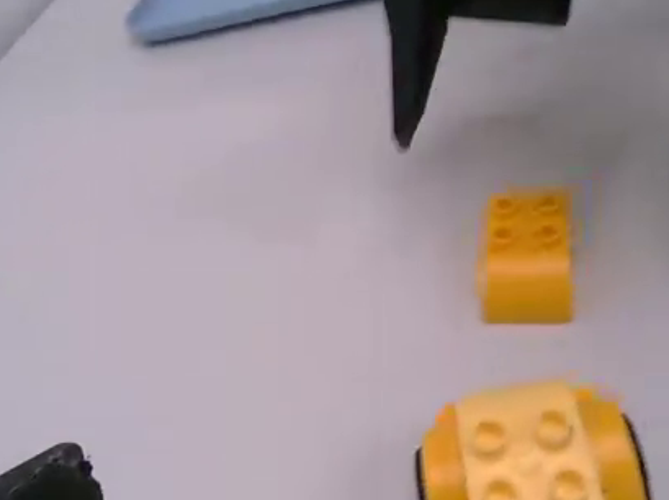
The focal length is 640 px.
the yellow plastic block at (525, 252)_width (inches) = 1.3
nearer the camera, the yellow plastic block at (525, 252) or the black wheel at (646, 486) = black wheel
the black wheel at (646, 486) to the yellow plastic block at (525, 252) dist (inches) = 3.5
the yellow plastic block at (525, 252) length estimate (inches) = 2.0
